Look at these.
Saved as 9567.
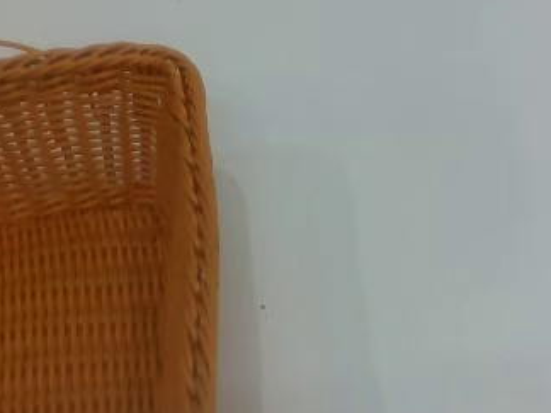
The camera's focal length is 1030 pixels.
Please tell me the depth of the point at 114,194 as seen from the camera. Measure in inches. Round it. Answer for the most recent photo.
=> roughly 22in
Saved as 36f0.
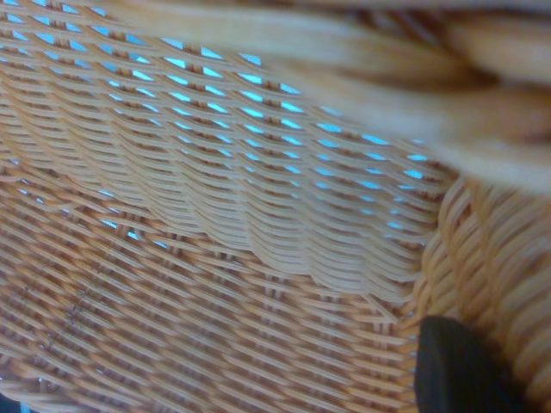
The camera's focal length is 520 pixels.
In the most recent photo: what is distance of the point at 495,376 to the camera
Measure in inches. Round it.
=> roughly 4in
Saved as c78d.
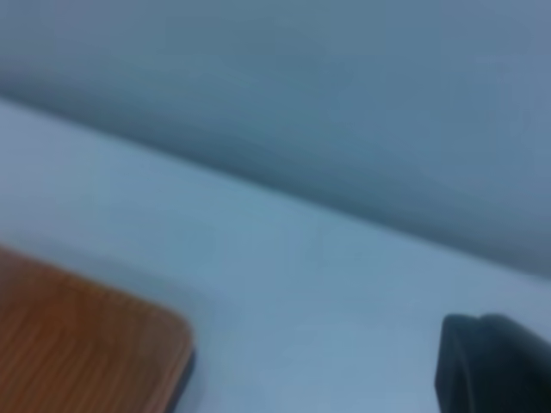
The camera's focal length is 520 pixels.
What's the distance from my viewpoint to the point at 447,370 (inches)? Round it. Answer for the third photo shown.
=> roughly 5in
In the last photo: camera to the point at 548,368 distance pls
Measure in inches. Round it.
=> roughly 4in
